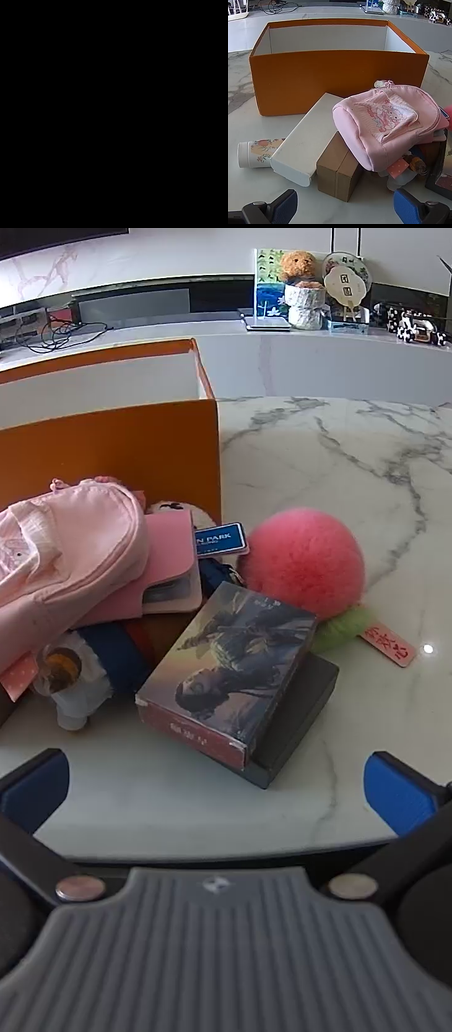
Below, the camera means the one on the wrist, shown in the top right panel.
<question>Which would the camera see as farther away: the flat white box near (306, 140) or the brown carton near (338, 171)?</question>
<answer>the flat white box</answer>
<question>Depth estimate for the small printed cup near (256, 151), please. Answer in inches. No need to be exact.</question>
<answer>11 in</answer>
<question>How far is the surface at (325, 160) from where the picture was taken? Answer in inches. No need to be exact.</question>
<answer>9 in</answer>
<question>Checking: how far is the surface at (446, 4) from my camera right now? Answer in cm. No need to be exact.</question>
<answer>162 cm</answer>
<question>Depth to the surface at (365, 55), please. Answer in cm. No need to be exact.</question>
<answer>33 cm</answer>
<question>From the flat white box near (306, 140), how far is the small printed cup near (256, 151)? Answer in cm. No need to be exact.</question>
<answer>7 cm</answer>
